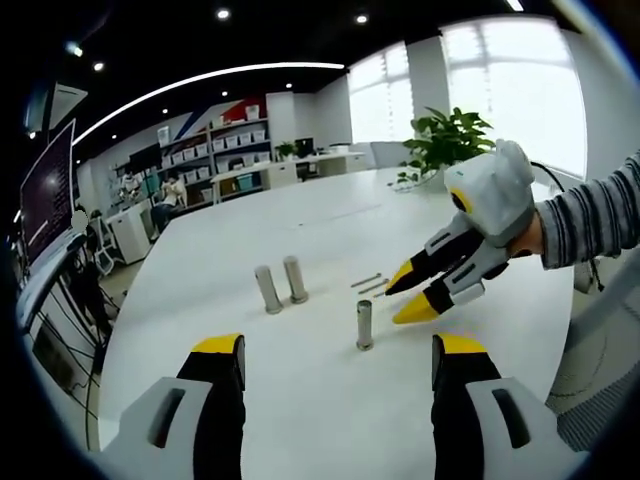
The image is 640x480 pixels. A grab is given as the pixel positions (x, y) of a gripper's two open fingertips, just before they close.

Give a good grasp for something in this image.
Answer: [[280, 282], [309, 275]]

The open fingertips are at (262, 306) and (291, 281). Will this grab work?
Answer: No

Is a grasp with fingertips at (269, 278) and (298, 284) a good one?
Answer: No

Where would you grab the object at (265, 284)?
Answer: [[255, 287], [280, 290]]

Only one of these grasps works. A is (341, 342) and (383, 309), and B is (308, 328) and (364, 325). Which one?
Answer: A

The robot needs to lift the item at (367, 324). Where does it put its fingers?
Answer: [[351, 343], [376, 310]]

